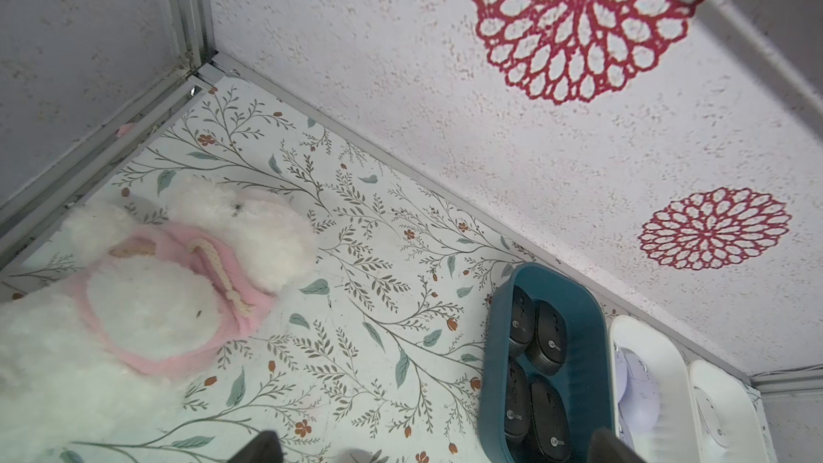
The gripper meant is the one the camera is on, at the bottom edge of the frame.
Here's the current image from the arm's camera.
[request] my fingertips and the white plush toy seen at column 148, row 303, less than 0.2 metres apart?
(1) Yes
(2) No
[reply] (1) Yes
